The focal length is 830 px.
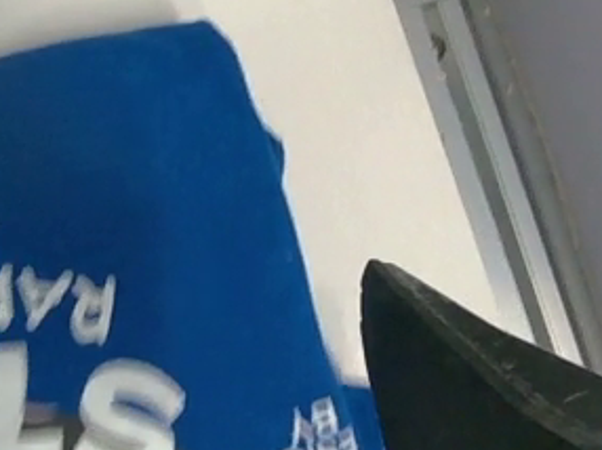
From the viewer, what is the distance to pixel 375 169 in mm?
278

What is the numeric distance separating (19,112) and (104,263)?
4.7cm

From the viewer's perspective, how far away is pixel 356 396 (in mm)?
254

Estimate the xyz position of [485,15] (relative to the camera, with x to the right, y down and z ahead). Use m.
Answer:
(0.071, -0.082, 0.334)

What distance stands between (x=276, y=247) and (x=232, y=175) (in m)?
0.025

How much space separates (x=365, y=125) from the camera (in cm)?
27.9

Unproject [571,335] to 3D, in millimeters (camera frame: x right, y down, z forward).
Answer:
(100, 41, 328)

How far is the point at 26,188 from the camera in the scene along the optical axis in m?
0.209

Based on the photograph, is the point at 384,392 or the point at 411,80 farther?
the point at 411,80

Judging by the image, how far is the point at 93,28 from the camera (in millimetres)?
241

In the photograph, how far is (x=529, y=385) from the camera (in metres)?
0.093

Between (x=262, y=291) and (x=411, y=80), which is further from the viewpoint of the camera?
(x=411, y=80)

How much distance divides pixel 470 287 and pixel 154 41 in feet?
0.442

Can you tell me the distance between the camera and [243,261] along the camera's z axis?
0.237 metres

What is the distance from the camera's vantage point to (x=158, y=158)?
229 mm

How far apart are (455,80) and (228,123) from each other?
110 mm

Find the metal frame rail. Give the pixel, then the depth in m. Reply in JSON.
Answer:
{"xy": [478, 99], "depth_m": 0.321}

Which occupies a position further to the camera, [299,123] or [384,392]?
[299,123]
